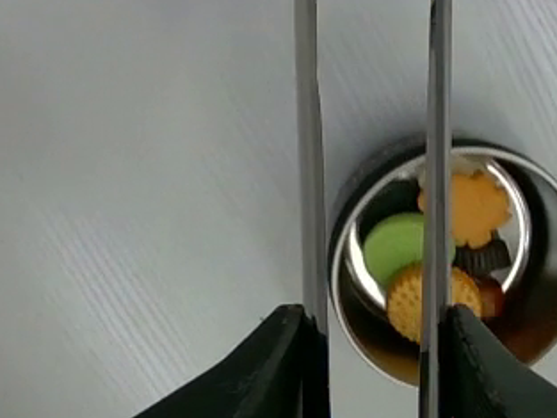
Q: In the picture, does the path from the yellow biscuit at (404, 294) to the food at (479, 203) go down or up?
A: Up
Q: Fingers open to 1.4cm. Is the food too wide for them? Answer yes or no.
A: Yes
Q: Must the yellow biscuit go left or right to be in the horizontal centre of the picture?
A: Left
